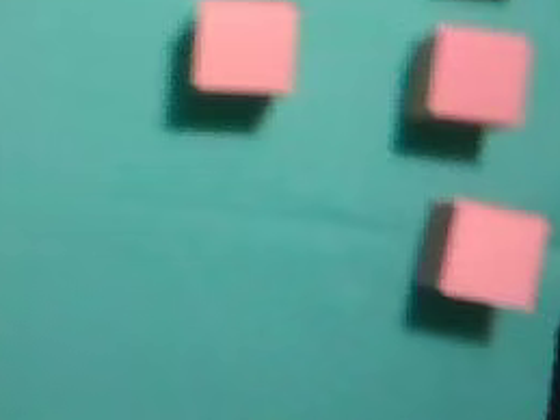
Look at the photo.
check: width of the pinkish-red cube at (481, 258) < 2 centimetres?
nope
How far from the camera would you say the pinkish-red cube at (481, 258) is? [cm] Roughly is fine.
around 33 centimetres
